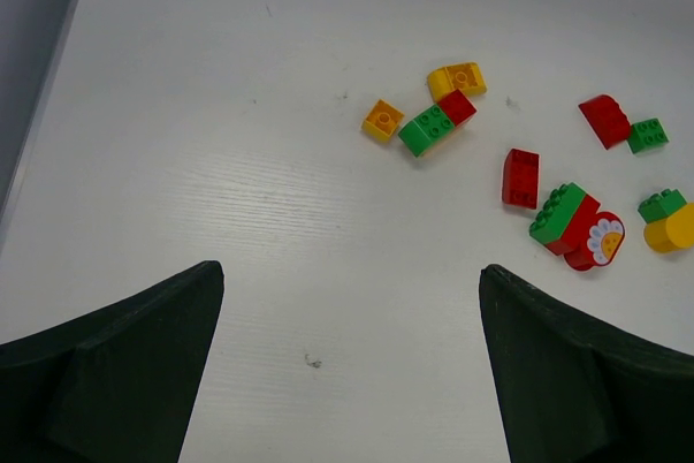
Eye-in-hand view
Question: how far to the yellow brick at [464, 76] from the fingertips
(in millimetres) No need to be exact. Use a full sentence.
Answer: Distance from the claw tips to the yellow brick at [464, 76] is estimated at 398 mm.

